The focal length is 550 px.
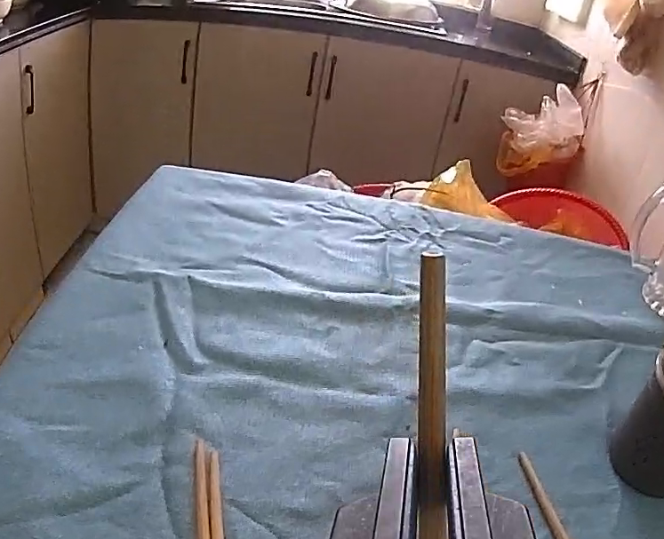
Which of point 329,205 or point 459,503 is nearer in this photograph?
point 459,503

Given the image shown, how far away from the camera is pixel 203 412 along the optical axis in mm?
356

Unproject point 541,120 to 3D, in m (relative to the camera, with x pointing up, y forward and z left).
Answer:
(0.384, 1.264, -0.511)

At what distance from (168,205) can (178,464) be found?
329 mm

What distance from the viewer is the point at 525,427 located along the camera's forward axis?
37.8cm

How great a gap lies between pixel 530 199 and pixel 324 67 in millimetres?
724

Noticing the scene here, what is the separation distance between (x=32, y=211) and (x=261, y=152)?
695 millimetres

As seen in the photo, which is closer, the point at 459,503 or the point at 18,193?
the point at 459,503

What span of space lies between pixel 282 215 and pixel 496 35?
4.485ft

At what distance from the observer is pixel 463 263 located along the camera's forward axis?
561 mm

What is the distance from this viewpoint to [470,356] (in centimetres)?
44.0

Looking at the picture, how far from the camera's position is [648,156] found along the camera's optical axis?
969 mm

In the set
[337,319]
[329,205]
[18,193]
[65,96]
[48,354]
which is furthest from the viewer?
[65,96]

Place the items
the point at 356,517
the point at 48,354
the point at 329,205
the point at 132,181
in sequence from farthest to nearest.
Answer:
the point at 132,181
the point at 329,205
the point at 48,354
the point at 356,517

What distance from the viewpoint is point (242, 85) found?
4.909ft

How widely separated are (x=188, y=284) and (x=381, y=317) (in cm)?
17.1

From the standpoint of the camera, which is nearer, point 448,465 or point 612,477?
point 448,465

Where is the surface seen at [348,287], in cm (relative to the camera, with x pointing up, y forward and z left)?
(-1.6, 49.8, -1.4)

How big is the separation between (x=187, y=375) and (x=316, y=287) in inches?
6.07

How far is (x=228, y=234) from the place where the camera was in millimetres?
542

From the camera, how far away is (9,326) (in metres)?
1.306

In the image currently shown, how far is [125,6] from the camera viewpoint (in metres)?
1.388

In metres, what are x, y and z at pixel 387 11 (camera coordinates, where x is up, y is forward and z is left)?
(0.770, 1.501, -0.136)
